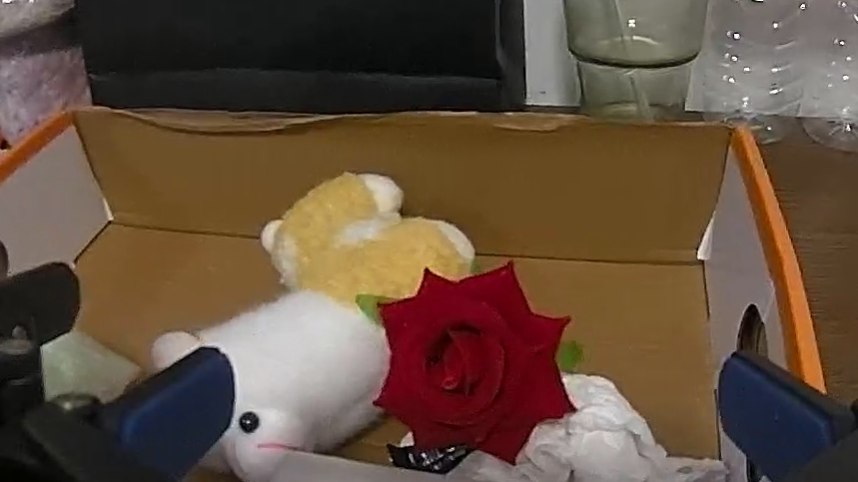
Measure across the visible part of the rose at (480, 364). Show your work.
Actual size: about 5.0 cm
Edge pixels: (387, 371), (556, 360)
Apparent size = sqrt((556 - 387)^2 + (371 - 360)^2) = 169 px
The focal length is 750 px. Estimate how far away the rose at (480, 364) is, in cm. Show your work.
Distance from the camera = focal length * actual size / apparent size = 750 * 5.0 / 169 = 22.2 cm
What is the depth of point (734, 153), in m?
0.28
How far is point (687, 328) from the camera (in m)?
0.29
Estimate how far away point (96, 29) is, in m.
0.40
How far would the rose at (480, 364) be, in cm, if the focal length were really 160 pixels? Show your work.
Distance from the camera = focal length * actual size / apparent size = 160 * 5.0 / 169 = 4.7 cm
